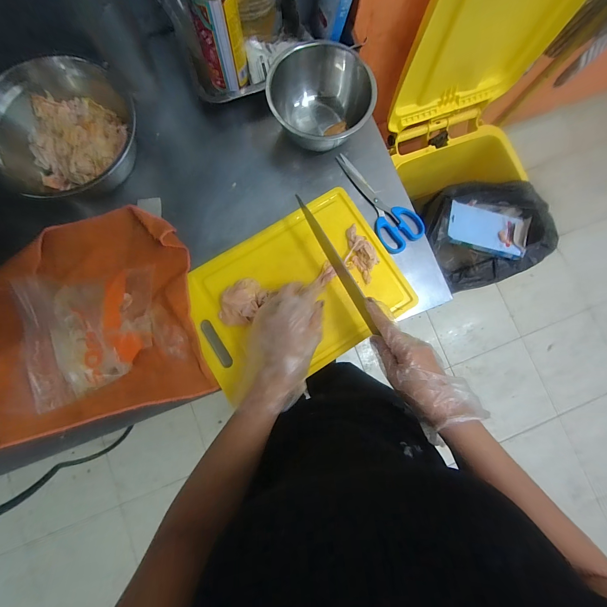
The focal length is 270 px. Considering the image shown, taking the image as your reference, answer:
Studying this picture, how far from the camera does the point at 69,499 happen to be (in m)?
1.14

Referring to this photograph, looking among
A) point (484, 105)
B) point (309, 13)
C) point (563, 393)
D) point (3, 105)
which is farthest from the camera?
point (563, 393)

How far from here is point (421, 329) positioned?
4.318 ft

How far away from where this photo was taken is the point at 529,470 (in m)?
1.23

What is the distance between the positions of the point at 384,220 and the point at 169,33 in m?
0.47

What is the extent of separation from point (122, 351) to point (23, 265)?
10.24 inches

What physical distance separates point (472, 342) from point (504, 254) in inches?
27.86

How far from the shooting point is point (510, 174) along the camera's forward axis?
2.589 feet

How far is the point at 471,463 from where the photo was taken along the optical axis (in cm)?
31.6

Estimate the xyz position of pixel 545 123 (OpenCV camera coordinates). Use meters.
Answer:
(1.406, -1.044, 1.570)

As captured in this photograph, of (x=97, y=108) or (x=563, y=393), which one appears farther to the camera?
(x=563, y=393)

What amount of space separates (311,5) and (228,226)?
0.39 metres

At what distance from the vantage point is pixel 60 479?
1100 mm

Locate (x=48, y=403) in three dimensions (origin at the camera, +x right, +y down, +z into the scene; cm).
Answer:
(-37.4, 14.7, 39.7)

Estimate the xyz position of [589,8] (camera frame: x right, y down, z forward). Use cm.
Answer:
(72.6, -74.9, 68.6)

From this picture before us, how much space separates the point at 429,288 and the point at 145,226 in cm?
49.4

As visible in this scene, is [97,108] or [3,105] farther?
[97,108]

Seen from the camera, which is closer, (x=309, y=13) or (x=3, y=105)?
(x=3, y=105)

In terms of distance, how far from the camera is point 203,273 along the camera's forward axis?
44.4cm

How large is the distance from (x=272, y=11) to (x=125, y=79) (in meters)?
0.27

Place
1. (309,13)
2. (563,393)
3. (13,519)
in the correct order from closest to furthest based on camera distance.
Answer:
(309,13)
(13,519)
(563,393)

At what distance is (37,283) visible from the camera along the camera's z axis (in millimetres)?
398

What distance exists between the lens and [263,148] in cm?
49.0
